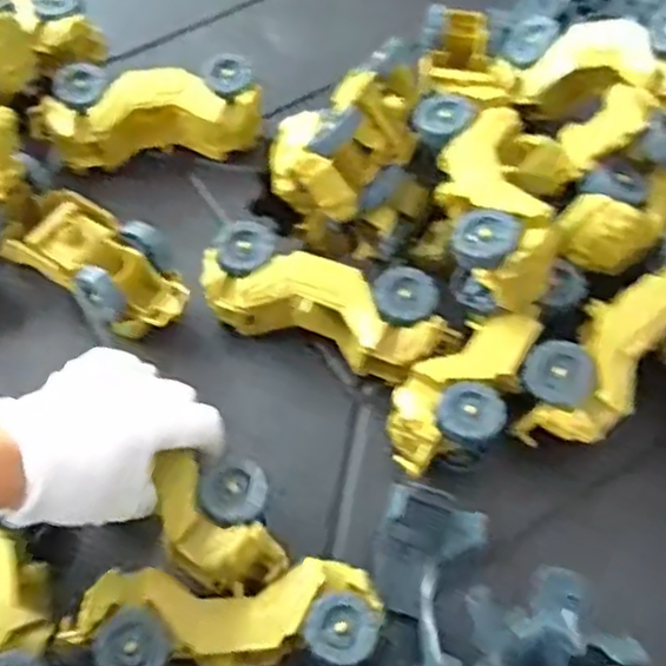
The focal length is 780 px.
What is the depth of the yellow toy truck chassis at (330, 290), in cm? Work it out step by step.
Edge pixels: (214, 238), (445, 350)
True size ≈ 17.5 cm
Apparent size = √((445 - 214)² + (350 - 238)²) = 257 px
Depth = focal length × true size / apparent size = 780 × 17.5 / 257 = 53.1 cm
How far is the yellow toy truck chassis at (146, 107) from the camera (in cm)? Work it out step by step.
Edge pixels: (30, 122), (262, 108)
True size ≈ 18.1 cm
Apparent size = √((262 - 30)² + (122 - 108)²) = 232 px
Depth = focal length × true size / apparent size = 780 × 18.1 / 232 = 60.9 cm
